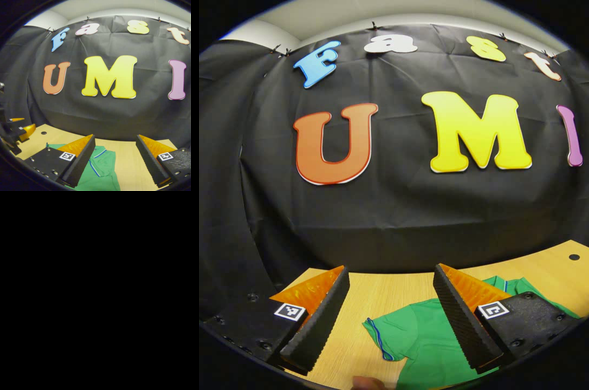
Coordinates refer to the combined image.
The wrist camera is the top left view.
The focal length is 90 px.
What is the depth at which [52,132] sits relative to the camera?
62.4 centimetres

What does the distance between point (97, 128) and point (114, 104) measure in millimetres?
230

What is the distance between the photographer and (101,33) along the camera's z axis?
0.580 m

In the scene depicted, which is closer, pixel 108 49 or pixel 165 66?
pixel 165 66

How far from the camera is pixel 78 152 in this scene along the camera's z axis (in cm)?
8.3

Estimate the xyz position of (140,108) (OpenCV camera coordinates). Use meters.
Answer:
(0.267, 0.089, 0.470)

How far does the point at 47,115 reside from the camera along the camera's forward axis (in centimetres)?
70.9

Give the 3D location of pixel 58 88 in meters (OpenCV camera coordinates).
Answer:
(-0.305, -0.062, 0.669)

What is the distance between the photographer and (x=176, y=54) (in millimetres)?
370

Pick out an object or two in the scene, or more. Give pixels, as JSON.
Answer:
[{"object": "shirt", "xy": [101, 172]}]

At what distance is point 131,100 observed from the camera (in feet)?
1.618

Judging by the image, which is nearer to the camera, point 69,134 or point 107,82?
point 107,82

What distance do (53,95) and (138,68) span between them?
2.270ft

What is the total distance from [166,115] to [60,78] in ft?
2.821

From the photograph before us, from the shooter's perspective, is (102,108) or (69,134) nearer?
(102,108)

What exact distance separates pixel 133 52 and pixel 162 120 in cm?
58.4

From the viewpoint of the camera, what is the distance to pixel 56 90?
0.677m

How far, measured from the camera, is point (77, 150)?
0.088 meters
